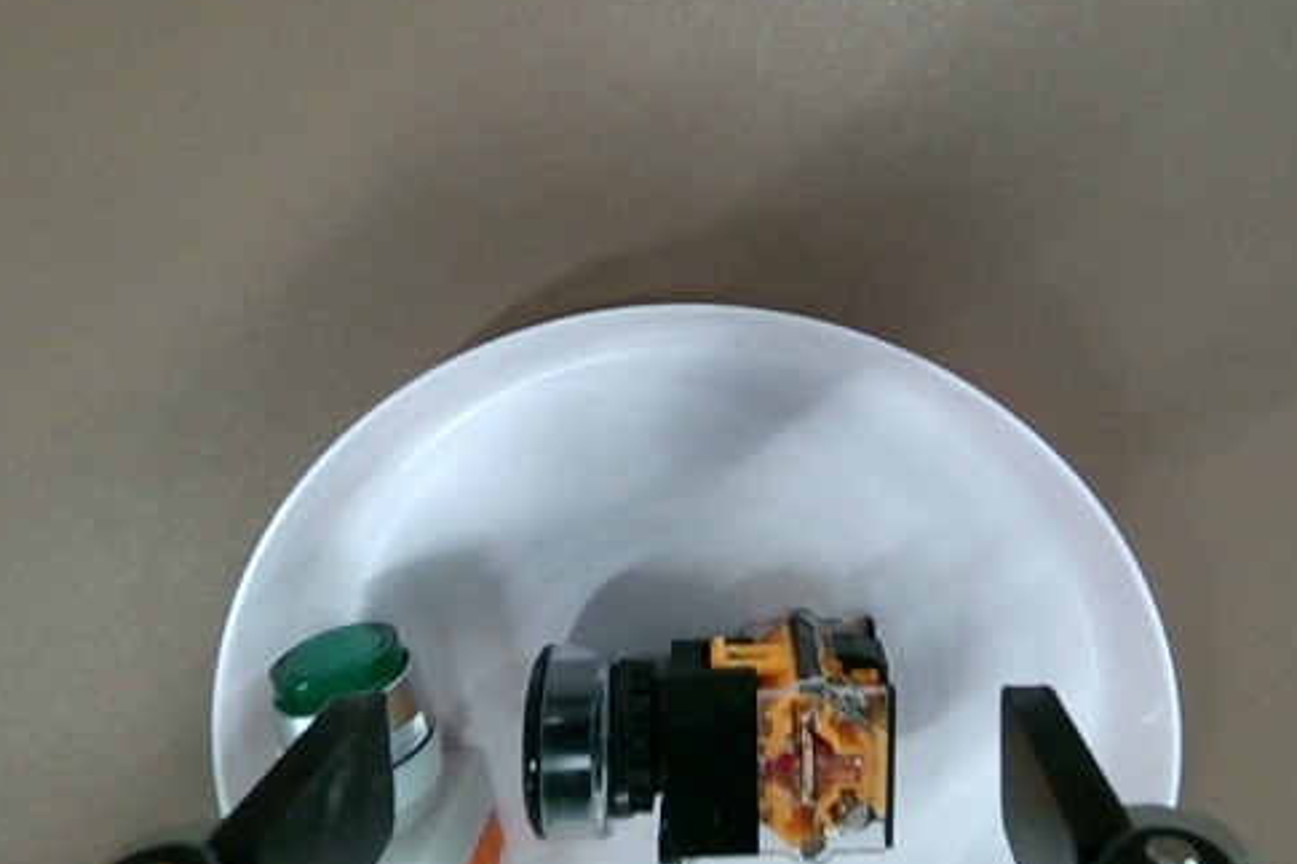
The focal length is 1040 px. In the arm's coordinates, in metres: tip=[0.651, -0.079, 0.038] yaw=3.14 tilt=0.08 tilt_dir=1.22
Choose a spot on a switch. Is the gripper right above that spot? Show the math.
Switch: at (715, 736)
Going straight down, the gripper lands at: (714, 574)
Gap right in the picture ≈ 0.001 m
Gap up in the picture ≈ -0.020 m
Picture right, in the arm's axes = (cos(yaw), sin(yaw)) = (cos(3.14), sin(3.14)) = (-1.000, 0.002)
Picture up, in the arm's axes = (-sin(yaw), cos(yaw)) = (-0.002, -1.000)
Move = gap right * picture right + gap up * picture up = 0.001 * (-1.000, 0.002) + (-0.020) * (-0.002, -1.000) = (-0.001, 0.020) m
Target = tip + move = (0.651, -0.079) + (-0.001, 0.020) = (0.650, -0.059) m
Length of the move = sqrt((-0.001)^2 + 0.020^2) = 0.02002 m
Lined up (within 0.02 m)? 0.02002 >= 0.02, so no
